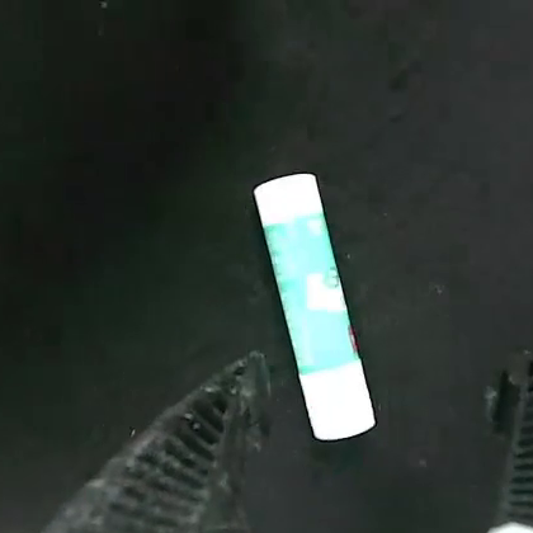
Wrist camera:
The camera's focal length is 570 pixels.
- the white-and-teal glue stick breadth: 2.1 cm
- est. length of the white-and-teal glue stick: 8.7 cm
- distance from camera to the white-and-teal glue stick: 18.5 cm
